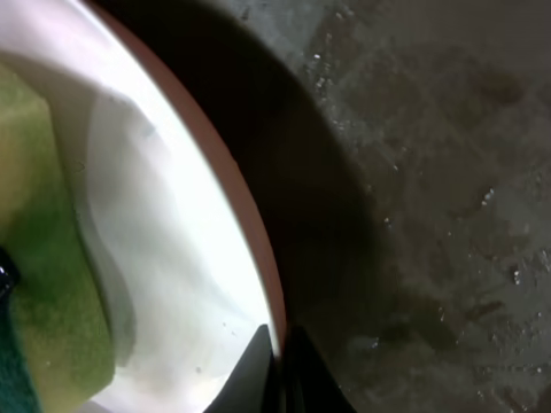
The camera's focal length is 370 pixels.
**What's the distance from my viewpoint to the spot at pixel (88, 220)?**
~12 cm

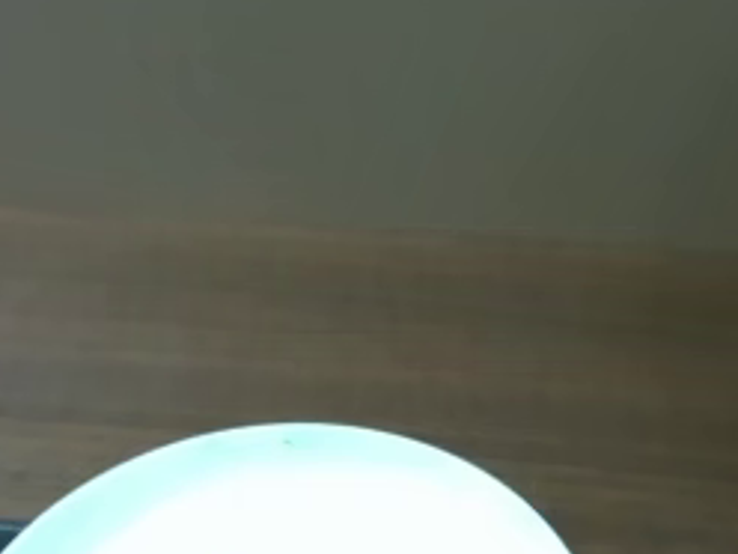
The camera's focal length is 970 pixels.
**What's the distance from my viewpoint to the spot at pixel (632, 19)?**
~55 cm

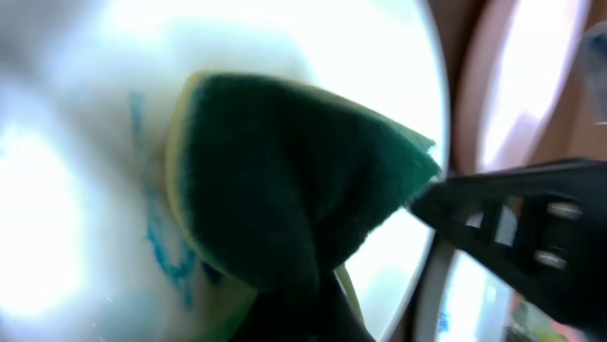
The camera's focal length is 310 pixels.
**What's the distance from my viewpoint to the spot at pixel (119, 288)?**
~8 cm

